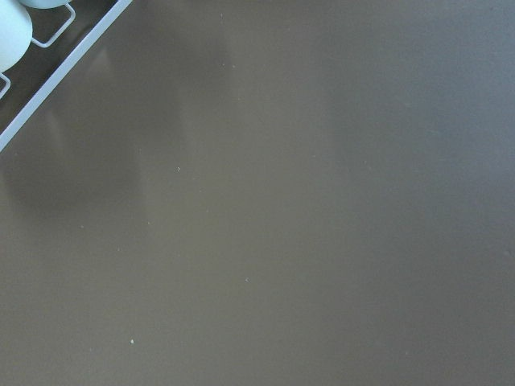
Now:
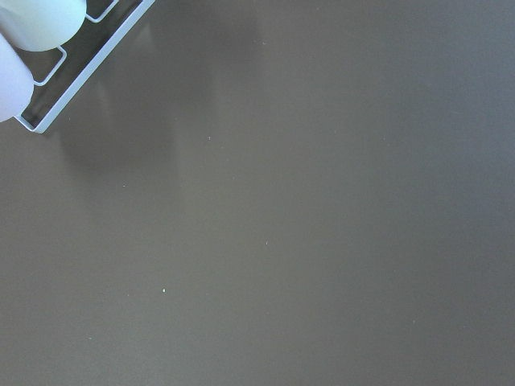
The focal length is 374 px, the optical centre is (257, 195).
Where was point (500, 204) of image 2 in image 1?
[484, 223]
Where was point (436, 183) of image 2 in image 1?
[419, 206]
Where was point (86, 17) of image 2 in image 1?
[32, 41]
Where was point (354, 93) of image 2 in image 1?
[329, 116]
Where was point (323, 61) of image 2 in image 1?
[296, 84]
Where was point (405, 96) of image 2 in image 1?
[381, 118]
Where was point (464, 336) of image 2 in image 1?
[460, 364]
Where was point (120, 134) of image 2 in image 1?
[76, 169]
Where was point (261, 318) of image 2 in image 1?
[245, 365]
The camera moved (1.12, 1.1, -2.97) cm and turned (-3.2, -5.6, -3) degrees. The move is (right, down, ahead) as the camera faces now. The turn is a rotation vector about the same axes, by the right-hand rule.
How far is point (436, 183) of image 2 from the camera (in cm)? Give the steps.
Same point in image 1: (419, 206)
Lens distortion: small
Without the rotation = (419, 206) rotated by (3.2, 5.6, 3) degrees = (464, 195)
Parallax in x = 464 - 436 = 28 px
Pixels from centre = 464 - 257 = 207 px
Depth = (focal length · move right - pixels from centre · move ahead) / parallax = (374 · 1.12 - 207 · (-2.97)) / 28 = (418.88 - (-614.79)) / 28 = 1033.67 / 28 = 36.9 cm
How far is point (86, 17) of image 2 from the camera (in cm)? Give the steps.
Same point in image 1: (32, 41)
Lens distortion: small
Without the rotation = (32, 41) rotated by (3.2, 5.6, 3) degrees = (83, 14)
Parallax in x = 83 - 86 = -3 px, too small to triangulate
Depth ≈ 37.5 cm
